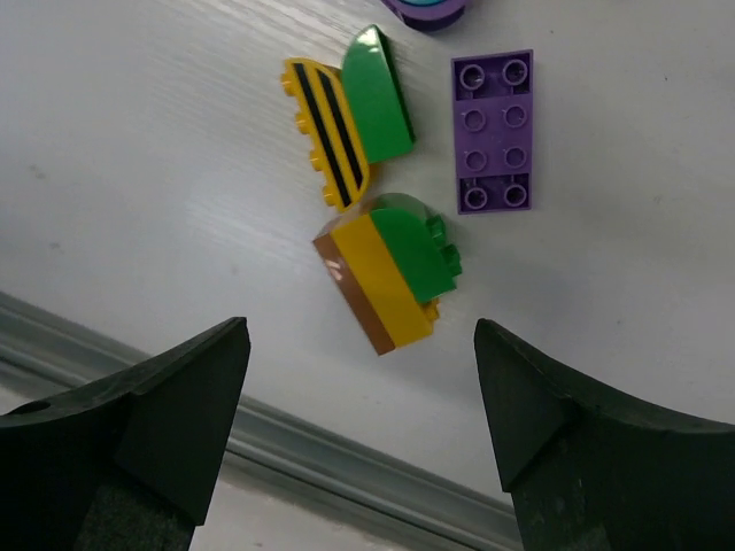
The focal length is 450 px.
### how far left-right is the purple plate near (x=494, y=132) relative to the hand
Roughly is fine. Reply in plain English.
It's 5 cm right.

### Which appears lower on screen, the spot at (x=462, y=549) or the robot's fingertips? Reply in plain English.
The spot at (x=462, y=549) is lower in the 2D image.

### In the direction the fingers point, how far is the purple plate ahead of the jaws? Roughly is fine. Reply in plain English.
8 cm more.

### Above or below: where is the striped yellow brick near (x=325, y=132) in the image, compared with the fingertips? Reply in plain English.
The striped yellow brick near (x=325, y=132) appears above the fingertips in the image.

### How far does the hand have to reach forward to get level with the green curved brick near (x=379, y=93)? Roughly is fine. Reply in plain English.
Around 8 cm forward.

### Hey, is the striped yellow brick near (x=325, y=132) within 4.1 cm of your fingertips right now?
No

